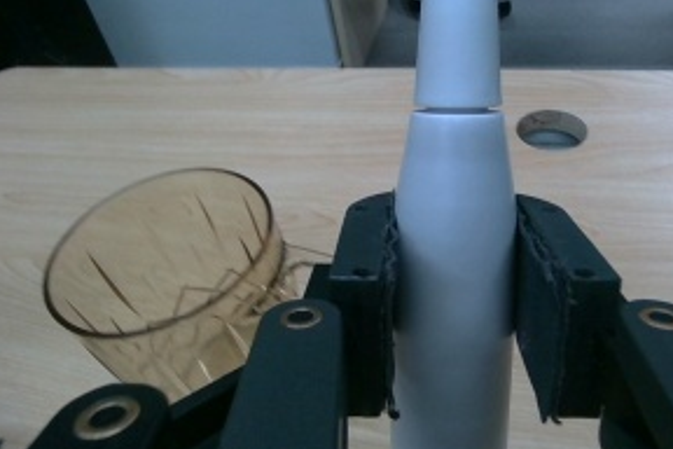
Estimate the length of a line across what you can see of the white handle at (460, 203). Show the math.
Actual span ≈ 2.1 cm
Edges: (395, 202), (515, 204)
Apparent span = √((515 − 395)² + (204 − 202)²) = 120 px
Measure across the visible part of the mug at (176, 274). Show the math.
Actual span ≈ 7.7 cm
Edges: (96, 358), (259, 188)
Apparent span = √((259 − 96)² + (358 − 188)²) = 236 px
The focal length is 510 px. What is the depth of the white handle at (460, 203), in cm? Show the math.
Depth = focal length × actual span / apparent span = 510 × 2.1 / 120 = 8.9 cm
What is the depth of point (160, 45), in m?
1.504
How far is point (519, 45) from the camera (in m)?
1.626
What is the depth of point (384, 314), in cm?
7.7
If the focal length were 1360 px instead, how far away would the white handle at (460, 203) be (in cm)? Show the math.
Depth = focal length × actual span / apparent span = 1360 × 2.1 / 120 = 23.8 cm
